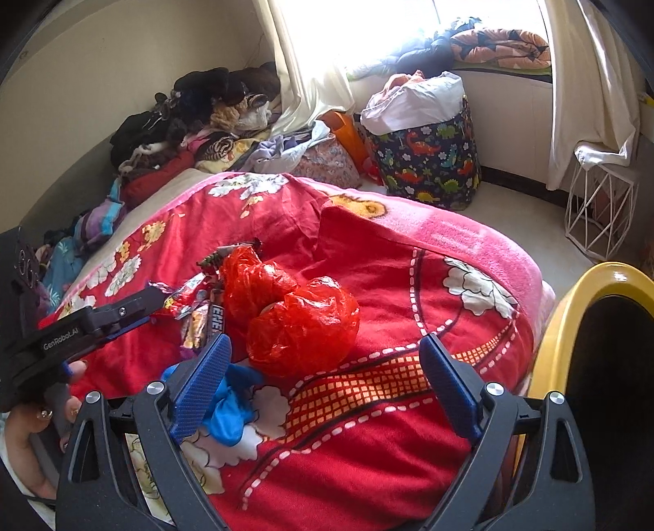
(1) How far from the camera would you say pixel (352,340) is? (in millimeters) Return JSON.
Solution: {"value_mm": 147}
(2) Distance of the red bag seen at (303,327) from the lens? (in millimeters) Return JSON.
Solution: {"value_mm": 144}
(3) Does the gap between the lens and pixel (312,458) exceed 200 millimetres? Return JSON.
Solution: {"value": false}
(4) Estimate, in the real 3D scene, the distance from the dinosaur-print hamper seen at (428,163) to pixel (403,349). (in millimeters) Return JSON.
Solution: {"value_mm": 1010}
